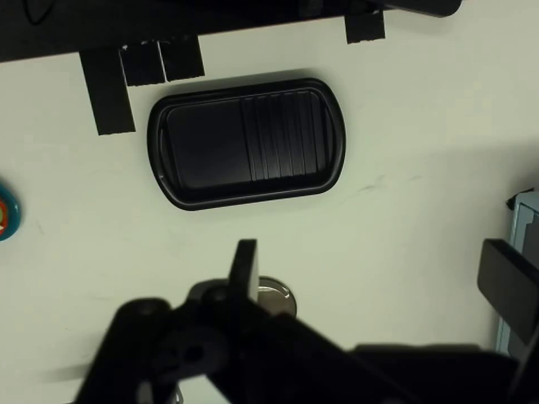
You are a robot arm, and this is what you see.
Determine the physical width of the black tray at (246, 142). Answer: I'd put it at 15.2 cm.
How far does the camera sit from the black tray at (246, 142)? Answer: 55.1 cm or so.
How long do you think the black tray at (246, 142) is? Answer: 25.6 cm.
